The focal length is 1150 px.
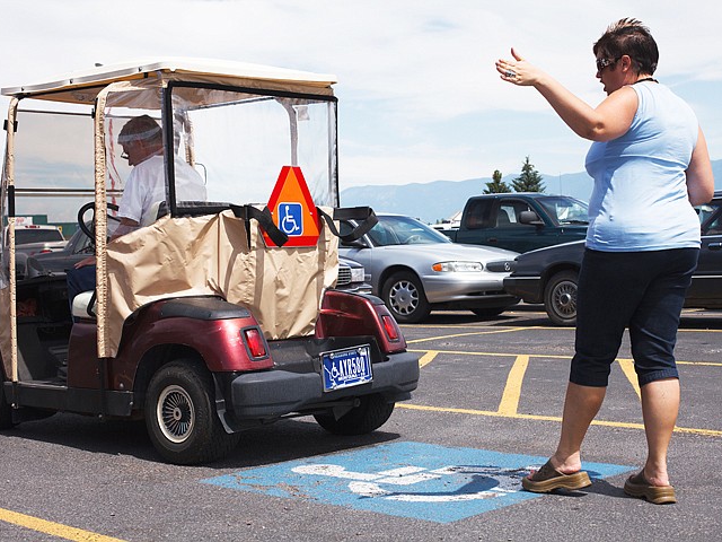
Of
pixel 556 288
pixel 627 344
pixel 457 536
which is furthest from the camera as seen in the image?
pixel 556 288

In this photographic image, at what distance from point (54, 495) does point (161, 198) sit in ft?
6.05

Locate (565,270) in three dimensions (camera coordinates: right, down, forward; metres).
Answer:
(2.62, -0.01, 14.79)

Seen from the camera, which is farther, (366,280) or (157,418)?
(366,280)

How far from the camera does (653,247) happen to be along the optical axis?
16.6ft

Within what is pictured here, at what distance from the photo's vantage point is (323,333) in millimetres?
6981

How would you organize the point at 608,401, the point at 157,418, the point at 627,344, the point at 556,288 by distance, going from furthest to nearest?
the point at 556,288
the point at 627,344
the point at 608,401
the point at 157,418

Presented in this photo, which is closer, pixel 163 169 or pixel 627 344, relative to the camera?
pixel 163 169

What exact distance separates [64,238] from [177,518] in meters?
3.85

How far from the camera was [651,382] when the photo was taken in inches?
202

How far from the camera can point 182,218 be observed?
643 cm

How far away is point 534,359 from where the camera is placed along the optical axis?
10.9 meters

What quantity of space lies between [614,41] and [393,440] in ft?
9.40

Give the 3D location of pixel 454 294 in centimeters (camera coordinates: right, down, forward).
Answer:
(125, 31, 1555)

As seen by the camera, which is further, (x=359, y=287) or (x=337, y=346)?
(x=359, y=287)

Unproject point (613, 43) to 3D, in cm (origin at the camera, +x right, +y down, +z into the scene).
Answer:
(113, -102, 518)

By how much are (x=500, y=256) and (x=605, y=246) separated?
438 inches

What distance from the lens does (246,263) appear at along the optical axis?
654cm

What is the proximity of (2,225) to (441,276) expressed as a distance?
347 inches

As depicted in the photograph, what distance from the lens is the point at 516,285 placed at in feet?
49.5

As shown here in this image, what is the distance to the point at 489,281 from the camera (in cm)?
1574

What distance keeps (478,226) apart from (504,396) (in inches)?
408

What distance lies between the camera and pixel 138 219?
671cm
